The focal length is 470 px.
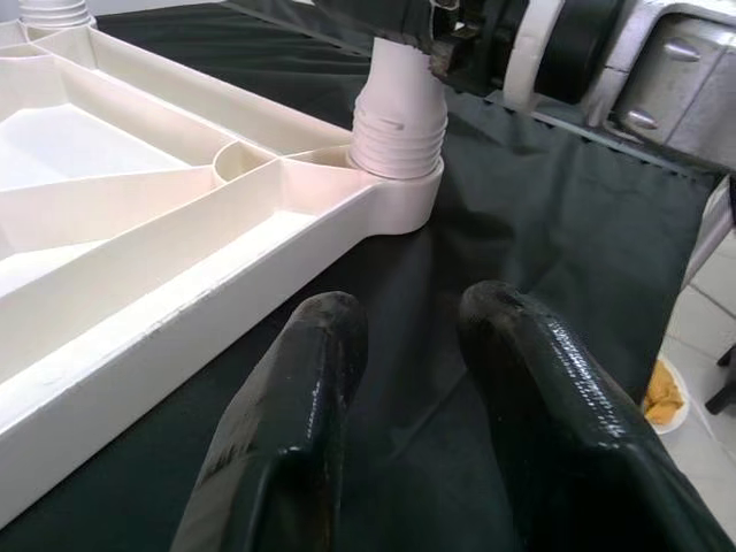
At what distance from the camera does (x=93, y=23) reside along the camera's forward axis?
391 mm

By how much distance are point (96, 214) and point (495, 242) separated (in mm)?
207

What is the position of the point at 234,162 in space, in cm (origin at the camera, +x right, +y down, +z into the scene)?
(-7.9, -6.6, 26.3)

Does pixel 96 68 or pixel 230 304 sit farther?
pixel 96 68

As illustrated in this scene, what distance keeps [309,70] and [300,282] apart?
0.290 meters

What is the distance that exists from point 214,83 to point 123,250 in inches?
6.82

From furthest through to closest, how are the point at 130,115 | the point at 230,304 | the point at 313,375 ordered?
the point at 130,115 → the point at 230,304 → the point at 313,375

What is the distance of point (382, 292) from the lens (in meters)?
0.222

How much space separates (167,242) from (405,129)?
0.122 m

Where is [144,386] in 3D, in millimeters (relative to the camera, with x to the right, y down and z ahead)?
(-77, 36, 156)

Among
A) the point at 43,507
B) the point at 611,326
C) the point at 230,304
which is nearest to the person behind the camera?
the point at 43,507

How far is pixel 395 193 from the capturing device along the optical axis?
24.7 centimetres

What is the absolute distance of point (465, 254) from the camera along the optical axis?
0.256 metres

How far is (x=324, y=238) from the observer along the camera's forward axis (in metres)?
0.217

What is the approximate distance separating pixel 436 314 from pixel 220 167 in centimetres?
14.1

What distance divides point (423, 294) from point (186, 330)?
0.109 meters

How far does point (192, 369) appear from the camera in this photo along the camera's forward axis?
0.172 meters

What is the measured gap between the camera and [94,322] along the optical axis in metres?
0.184

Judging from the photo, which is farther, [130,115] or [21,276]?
[130,115]

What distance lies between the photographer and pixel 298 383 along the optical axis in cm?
6.5

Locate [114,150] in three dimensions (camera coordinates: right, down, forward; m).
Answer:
(-0.159, -0.079, 0.284)

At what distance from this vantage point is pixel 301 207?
0.850 ft

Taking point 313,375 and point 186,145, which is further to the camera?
point 186,145
